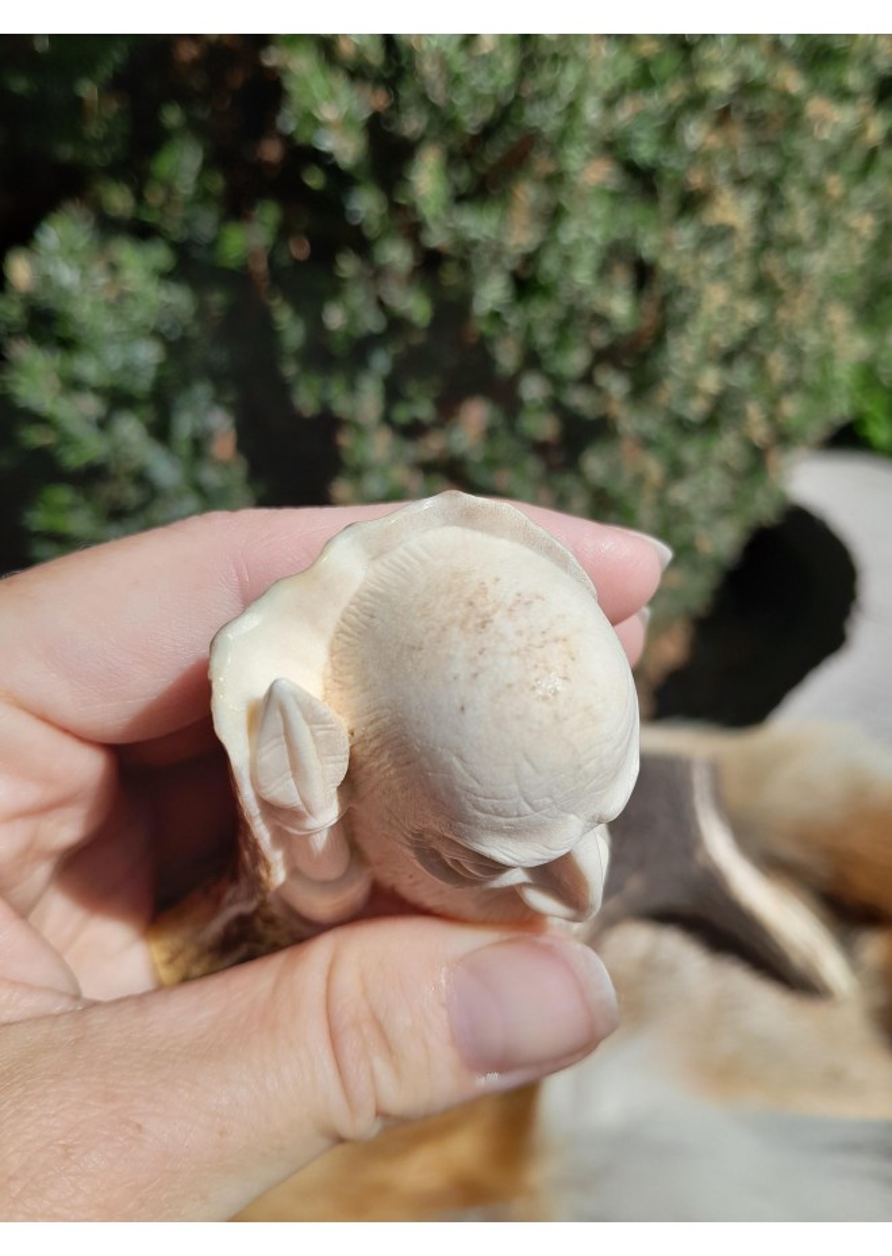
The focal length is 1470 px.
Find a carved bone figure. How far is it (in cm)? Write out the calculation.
Location: (430, 720)
Edges: (252, 870), (592, 586)
Apparent span = sqrt((592 - 252)^2 + (870 - 586)^2) = 443 px
Real span ≈ 4.1 cm
Depth = focal length * real span / apparent span = 1470 * 4.1 / 443 = 13.6 cm
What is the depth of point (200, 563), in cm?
18.7
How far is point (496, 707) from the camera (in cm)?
12.7
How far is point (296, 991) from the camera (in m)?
0.154
